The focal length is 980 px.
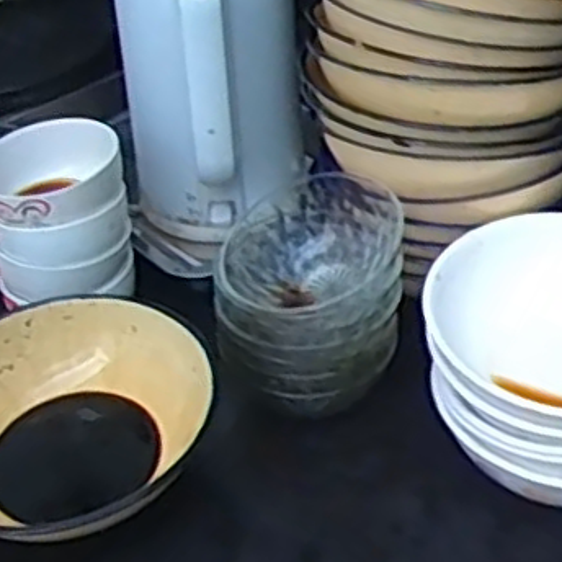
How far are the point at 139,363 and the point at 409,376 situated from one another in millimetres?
181

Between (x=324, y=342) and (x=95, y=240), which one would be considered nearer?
(x=324, y=342)

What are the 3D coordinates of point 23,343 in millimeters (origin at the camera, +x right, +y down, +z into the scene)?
(-178, 43, 675)

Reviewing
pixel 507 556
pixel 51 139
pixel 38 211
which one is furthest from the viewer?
pixel 51 139

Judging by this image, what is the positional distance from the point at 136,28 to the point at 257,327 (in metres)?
0.30

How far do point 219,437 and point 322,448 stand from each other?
71mm

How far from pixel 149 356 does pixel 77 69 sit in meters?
0.44

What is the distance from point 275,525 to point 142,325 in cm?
16.2

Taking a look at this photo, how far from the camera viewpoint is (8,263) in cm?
71.6

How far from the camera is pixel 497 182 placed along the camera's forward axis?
0.65 metres

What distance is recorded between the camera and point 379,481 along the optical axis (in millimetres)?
650

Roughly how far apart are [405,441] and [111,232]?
25.3cm

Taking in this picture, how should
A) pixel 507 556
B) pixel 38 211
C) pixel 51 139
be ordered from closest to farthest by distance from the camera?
pixel 507 556 → pixel 38 211 → pixel 51 139

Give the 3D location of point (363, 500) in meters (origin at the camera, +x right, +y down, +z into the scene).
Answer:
(0.051, 0.137, 0.632)

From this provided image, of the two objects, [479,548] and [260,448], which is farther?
[260,448]

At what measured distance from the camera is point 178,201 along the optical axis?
32.83 inches

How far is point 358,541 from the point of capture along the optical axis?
606mm

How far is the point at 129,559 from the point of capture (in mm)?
616

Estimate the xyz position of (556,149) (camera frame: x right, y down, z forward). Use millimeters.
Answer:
(184, -88, 659)

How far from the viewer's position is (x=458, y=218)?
66.1 cm

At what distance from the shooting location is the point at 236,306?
63.1 centimetres

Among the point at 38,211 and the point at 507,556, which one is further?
the point at 38,211

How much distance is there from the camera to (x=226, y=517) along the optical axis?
63.1 centimetres
